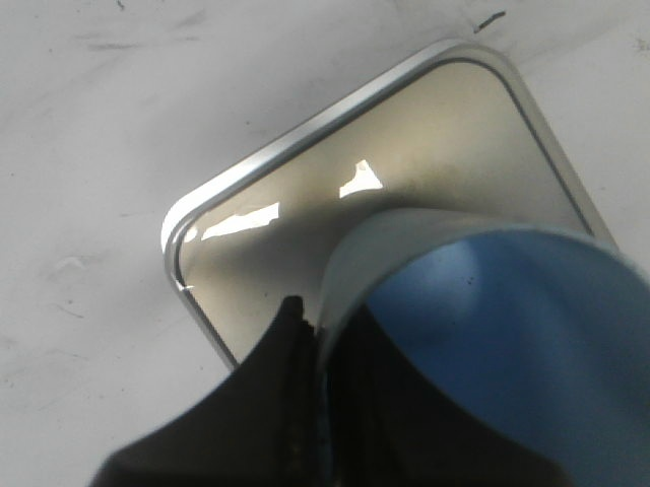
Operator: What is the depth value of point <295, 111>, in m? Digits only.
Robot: 0.205
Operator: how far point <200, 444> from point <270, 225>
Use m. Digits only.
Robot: 0.113
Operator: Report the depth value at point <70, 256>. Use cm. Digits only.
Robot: 20.9
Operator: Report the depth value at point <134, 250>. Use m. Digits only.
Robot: 0.210
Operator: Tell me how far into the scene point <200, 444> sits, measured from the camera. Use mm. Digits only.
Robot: 62
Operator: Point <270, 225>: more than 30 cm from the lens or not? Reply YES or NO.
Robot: NO.
